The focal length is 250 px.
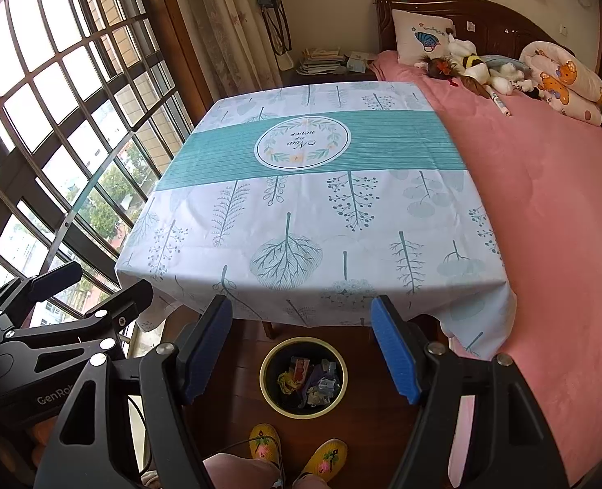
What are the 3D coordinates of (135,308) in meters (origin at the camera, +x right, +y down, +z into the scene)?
(-0.093, 0.038, 0.117)

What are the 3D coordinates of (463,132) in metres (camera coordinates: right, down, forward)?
(0.542, -0.361, 0.641)

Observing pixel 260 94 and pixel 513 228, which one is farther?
pixel 260 94

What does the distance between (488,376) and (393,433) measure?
89.3 centimetres

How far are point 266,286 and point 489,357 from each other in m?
0.41

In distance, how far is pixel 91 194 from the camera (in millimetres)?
529

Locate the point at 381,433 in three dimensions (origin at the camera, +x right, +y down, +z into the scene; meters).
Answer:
(0.279, 0.671, 0.664)

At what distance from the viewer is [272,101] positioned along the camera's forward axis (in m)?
0.65

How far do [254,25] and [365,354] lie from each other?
4.988ft

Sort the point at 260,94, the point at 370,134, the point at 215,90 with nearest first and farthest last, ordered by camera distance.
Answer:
the point at 370,134 < the point at 260,94 < the point at 215,90

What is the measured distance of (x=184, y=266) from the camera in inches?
14.52

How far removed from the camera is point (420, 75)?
3.026 feet

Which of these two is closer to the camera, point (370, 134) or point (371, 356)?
point (370, 134)

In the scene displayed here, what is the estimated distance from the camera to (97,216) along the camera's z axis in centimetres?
56.3

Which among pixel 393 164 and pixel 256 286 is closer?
pixel 256 286

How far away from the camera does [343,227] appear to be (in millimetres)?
359

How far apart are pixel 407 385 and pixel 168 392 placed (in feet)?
0.26

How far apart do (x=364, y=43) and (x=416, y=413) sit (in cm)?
199.5

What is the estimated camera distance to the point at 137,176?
0.72 m

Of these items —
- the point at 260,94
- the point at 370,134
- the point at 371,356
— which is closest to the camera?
the point at 370,134

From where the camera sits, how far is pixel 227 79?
3.174 feet

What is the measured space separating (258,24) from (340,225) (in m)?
1.20

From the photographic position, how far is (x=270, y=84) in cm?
114.0
